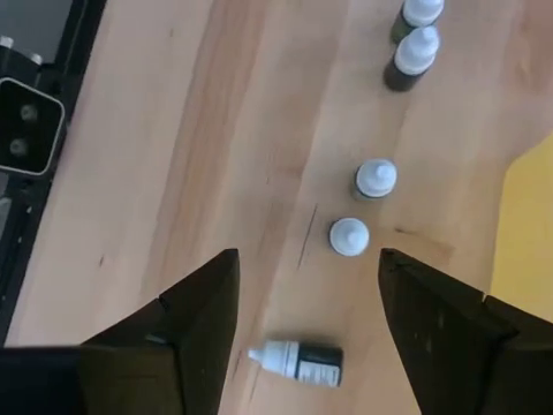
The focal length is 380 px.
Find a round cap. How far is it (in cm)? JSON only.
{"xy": [348, 234], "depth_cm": 16.5}
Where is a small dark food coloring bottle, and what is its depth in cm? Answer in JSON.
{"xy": [413, 61], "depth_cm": 17.8}
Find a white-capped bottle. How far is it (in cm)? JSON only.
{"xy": [304, 362], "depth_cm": 18.7}
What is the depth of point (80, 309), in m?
0.213
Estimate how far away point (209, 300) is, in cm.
7.4
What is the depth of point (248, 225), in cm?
20.9
